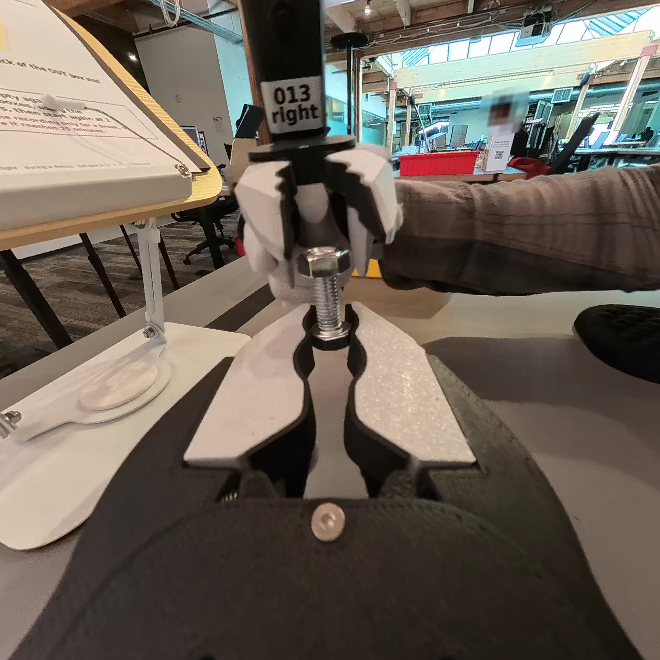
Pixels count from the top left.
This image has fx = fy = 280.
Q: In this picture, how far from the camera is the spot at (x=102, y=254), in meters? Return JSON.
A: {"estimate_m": 3.460}
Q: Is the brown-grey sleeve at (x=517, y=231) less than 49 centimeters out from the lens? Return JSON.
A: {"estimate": true}
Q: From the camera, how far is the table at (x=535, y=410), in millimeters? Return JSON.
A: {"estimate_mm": 222}
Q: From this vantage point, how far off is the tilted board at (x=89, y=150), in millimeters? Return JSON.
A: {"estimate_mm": 200}
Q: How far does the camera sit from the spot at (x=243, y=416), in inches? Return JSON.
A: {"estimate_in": 2.9}
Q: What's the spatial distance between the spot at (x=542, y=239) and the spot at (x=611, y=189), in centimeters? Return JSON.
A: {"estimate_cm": 7.2}
